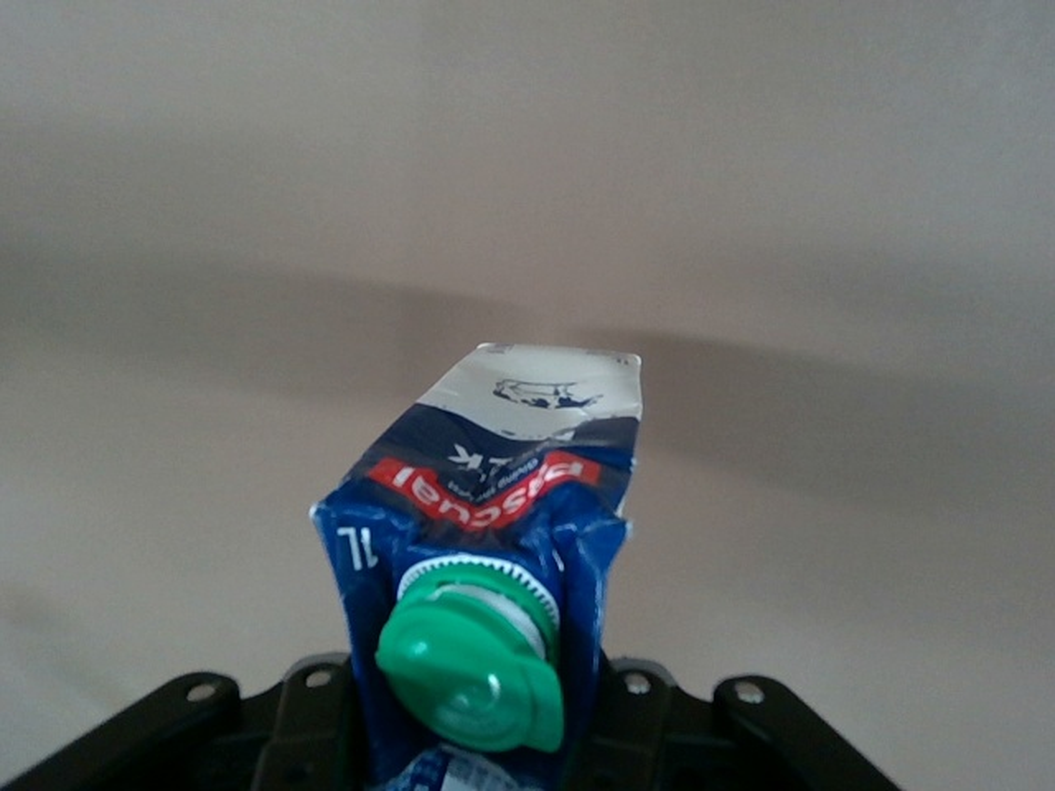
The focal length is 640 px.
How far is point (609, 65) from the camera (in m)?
0.351
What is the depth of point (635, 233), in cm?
38.8
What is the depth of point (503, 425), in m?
0.197
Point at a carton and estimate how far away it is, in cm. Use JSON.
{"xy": [495, 478], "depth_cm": 15.3}
